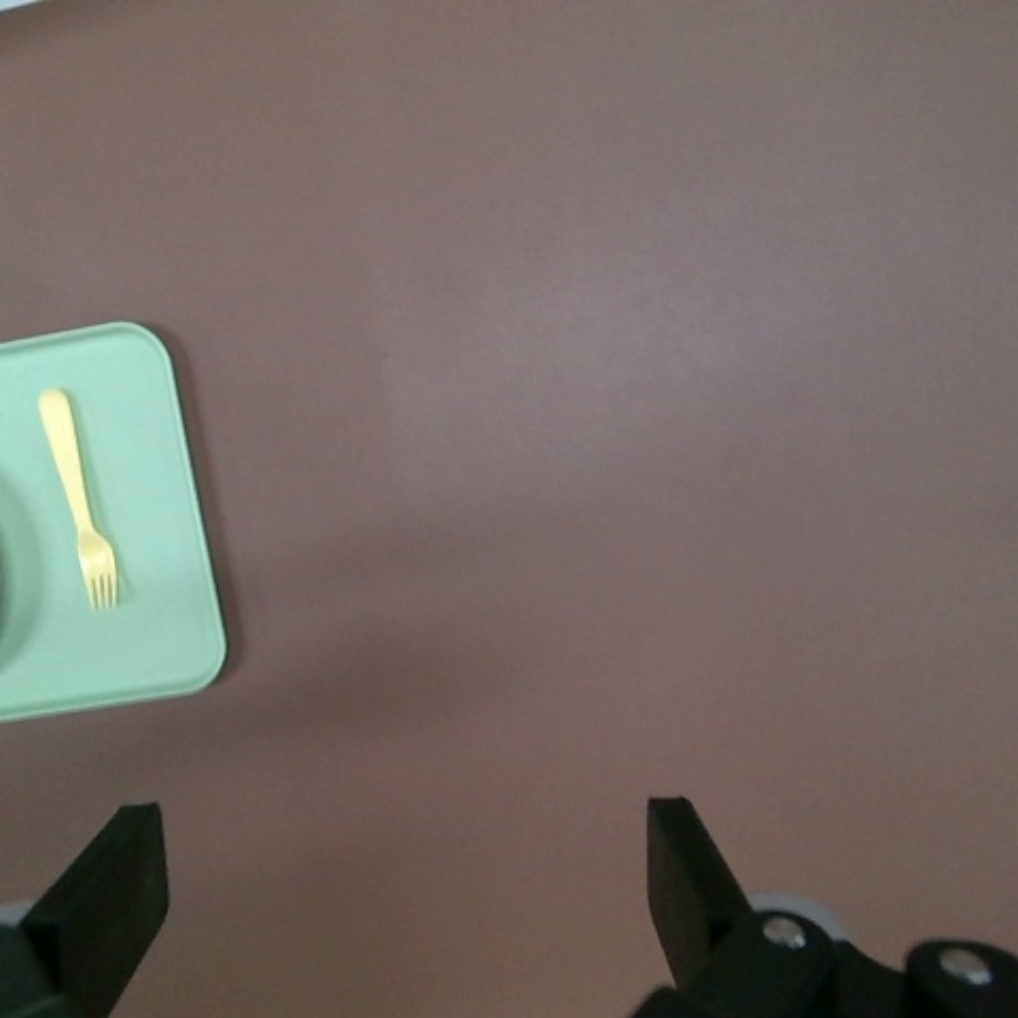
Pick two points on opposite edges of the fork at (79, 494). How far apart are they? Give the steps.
True size ≈ 15.8 cm
Opposite edges: (53, 391), (109, 606)
Apparent size = √((109 - 53)² + (606 - 391)²) = 222 px
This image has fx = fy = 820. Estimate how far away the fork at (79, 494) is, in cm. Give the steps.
Distance from the camera = focal length × true size / apparent size = 820 × 15.8 / 222 = 58.4 cm
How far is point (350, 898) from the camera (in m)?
0.61
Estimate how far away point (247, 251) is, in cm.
56.3
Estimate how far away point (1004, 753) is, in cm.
57.2
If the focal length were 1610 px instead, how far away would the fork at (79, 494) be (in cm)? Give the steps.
Distance from the camera = focal length × true size / apparent size = 1610 × 15.8 / 222 = 114.6 cm
